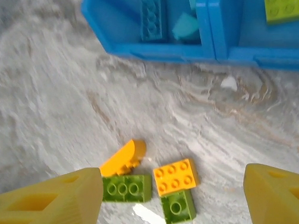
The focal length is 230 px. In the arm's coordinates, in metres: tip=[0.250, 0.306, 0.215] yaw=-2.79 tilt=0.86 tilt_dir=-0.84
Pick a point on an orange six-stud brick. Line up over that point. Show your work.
Orange six-stud brick: pixel (175, 176)
Where the gripper would land: (239, 171)
Offset right in the image ≈ -0.071 m
Offset up in the image ≈ -0.006 m
Image right, in the arm's axes = (cos(yaw), sin(yaw)) = (cos(-2.79), sin(-2.79)) = (-0.939, -0.344)
Image up, in the arm's axes = (-sin(yaw), cos(yaw)) = (0.344, -0.939)
Move = offset right · image right + offset up · image up = -0.071 · (-0.939, -0.344) + (-0.006) · (0.344, -0.939) = (0.065, 0.030) m
New position = tip + move = (0.250, 0.306) + (0.065, 0.030) = (0.315, 0.336) m
Distance to move = √(0.065² + 0.030²) = 0.072 m
Already lined up (within 0.02 m)? 0.072 ≥ 0.02, so no
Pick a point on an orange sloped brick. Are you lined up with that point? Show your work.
Orange sloped brick: pixel (123, 157)
Where the gripper would land: (239, 171)
Offset right in the image ≈ -0.135 m
Offset up in the image ≈ 0.018 m
Image right, in the arm's axes = (cos(yaw), sin(yaw)) = (cos(-2.79), sin(-2.79)) = (-0.939, -0.344)
Image up, in the arm's axes = (-sin(yaw), cos(yaw)) = (0.344, -0.939)
Move = offset right · image right + offset up · image up = -0.135 · (-0.939, -0.344) + 0.018 · (0.344, -0.939) = (0.133, 0.030) m
New position = tip + move = (0.250, 0.306) + (0.133, 0.030) = (0.383, 0.336) m
Distance to move = √(0.133² + 0.030²) = 0.136 m
Lined up (within 0.02 m)? 0.136 ≥ 0.02, so no
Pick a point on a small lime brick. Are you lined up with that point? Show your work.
Small lime brick: pixel (178, 207)
Where the gripper would land: (239, 171)
Offset right in the image ≈ -0.071 m
Offset up in the image ≈ -0.039 m
Image right, in the arm's axes = (cos(yaw), sin(yaw)) = (cos(-2.79), sin(-2.79)) = (-0.939, -0.344)
Image up, in the arm's axes = (-sin(yaw), cos(yaw)) = (0.344, -0.939)
Move = offset right · image right + offset up · image up = -0.071 · (-0.939, -0.344) + (-0.039) · (0.344, -0.939) = (0.053, 0.061) m
New position = tip + move = (0.250, 0.306) + (0.053, 0.061) = (0.303, 0.367) m
Distance to move = √(0.053² + 0.061²) = 0.081 m
Lined up (within 0.02 m)? 0.081 ≥ 0.02, so no
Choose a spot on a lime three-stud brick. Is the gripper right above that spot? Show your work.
Lime three-stud brick: pixel (126, 188)
Where the gripper would land: (239, 171)
Offset right in the image ≈ -0.135 m
Offset up in the image ≈ -0.019 m
Image right, in the arm's axes = (cos(yaw), sin(yaw)) = (cos(-2.79), sin(-2.79)) = (-0.939, -0.344)
Image up, in the arm's axes = (-sin(yaw), cos(yaw)) = (0.344, -0.939)
Move = offset right · image right + offset up · image up = -0.135 · (-0.939, -0.344) + (-0.019) · (0.344, -0.939) = (0.120, 0.064) m
New position = tip + move = (0.250, 0.306) + (0.120, 0.064) = (0.370, 0.370) m
Distance to move = √(0.120² + 0.064²) = 0.136 m
Lined up (within 0.02 m)? 0.136 ≥ 0.02, so no
